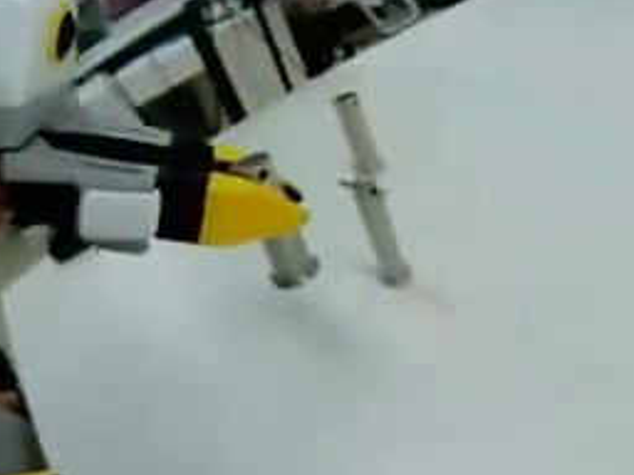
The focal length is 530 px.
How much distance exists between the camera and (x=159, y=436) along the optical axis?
25.0 centimetres

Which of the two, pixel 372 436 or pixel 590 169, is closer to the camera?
pixel 372 436

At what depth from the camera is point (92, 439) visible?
0.264m

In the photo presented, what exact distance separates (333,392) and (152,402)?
0.358 feet

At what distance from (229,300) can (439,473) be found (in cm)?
18.9

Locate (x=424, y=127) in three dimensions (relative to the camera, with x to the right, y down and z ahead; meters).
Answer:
(0.095, -0.098, 0.453)

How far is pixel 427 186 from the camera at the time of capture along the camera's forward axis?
363mm

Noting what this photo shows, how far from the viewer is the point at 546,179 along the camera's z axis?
1.043ft

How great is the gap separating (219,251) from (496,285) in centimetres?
21.7

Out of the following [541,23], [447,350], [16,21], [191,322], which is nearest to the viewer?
[16,21]

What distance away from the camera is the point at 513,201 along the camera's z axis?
0.311m

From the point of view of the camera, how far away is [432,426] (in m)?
0.200

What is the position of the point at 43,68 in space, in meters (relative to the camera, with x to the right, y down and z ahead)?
(-0.110, -0.068, 0.182)

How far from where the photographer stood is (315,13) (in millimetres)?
2407

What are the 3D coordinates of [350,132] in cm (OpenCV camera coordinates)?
(2.5, -8.0, 39.5)

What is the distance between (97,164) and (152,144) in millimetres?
46

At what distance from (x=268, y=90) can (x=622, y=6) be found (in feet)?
5.551

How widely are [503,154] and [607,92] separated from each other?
0.134 meters

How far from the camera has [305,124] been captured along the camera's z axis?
1.878 ft

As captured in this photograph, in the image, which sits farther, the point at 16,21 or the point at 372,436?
the point at 372,436

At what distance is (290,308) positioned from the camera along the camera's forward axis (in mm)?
303

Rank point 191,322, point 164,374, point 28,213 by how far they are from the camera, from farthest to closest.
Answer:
point 191,322 → point 164,374 → point 28,213

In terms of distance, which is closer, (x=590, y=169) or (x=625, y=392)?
(x=625, y=392)
